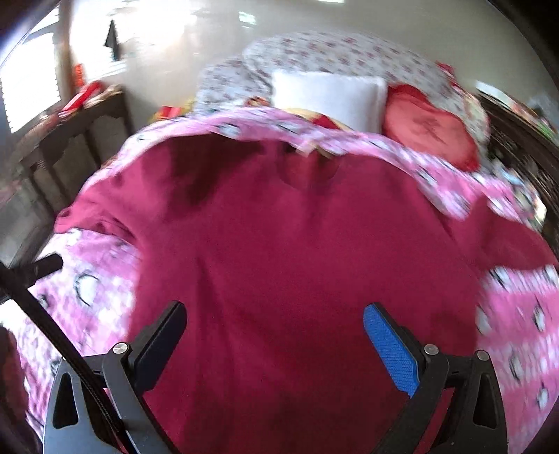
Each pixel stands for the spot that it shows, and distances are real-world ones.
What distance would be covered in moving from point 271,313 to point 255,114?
1.384ft

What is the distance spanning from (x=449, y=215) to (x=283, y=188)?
0.840 feet

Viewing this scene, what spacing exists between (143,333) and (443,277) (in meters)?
0.23

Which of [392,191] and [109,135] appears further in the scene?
[109,135]

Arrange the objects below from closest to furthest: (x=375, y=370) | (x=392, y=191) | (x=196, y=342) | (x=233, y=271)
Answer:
(x=375, y=370) → (x=196, y=342) → (x=233, y=271) → (x=392, y=191)

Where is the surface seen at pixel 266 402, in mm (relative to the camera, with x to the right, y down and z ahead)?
(-7, 125, 131)

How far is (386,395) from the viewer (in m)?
0.12

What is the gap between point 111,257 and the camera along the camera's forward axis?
0.758ft

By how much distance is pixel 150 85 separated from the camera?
1.04m

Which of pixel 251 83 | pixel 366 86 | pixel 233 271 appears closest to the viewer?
pixel 233 271

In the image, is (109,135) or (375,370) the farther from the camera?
(109,135)

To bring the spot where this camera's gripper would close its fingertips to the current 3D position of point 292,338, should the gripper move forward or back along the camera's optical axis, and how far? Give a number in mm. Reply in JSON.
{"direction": "forward", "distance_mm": 32}

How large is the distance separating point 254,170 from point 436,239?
0.741 feet

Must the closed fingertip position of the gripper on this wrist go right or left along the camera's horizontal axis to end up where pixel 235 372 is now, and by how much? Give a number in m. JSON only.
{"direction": "left", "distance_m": 0.033}

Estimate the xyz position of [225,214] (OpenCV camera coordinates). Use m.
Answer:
(-0.054, -0.027, 0.229)

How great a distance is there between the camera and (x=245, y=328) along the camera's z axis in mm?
169

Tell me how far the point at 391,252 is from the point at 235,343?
0.535 ft

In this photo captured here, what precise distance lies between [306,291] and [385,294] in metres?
0.07

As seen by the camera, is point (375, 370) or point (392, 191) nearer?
point (375, 370)

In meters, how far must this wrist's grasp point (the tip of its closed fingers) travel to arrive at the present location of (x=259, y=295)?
0.06

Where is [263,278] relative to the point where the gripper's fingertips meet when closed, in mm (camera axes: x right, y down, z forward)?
(-12, -2, 63)

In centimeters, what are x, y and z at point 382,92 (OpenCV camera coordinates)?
(38.2, -53.0, 56.2)

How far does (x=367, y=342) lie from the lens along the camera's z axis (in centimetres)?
15.0

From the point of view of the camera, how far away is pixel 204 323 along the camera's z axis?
173 millimetres

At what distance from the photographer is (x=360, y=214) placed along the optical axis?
21.0 cm

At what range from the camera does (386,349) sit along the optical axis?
0.263ft

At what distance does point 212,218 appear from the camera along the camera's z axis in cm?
22.7
